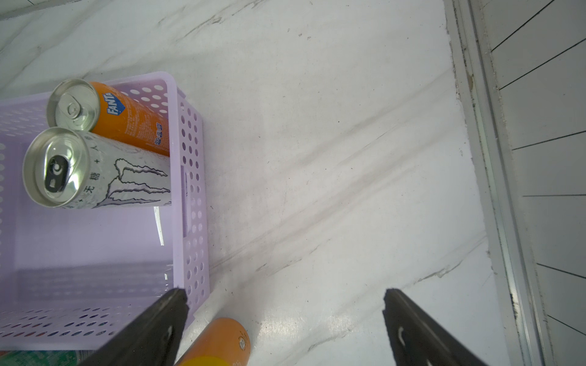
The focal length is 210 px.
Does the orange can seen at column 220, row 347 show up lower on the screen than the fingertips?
yes

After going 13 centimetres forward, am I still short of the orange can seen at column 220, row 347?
no

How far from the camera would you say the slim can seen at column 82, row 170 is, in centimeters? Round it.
roughly 15 centimetres

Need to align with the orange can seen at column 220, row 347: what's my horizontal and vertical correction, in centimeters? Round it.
left by 7 centimetres; down by 14 centimetres

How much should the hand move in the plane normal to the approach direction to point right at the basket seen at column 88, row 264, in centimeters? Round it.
left by 29 centimetres; down by 14 centimetres

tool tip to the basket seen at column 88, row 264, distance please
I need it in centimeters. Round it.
roughly 35 centimetres

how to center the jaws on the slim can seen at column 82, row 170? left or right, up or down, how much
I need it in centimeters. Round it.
left by 14 centimetres; up by 3 centimetres

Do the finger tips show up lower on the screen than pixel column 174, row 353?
no

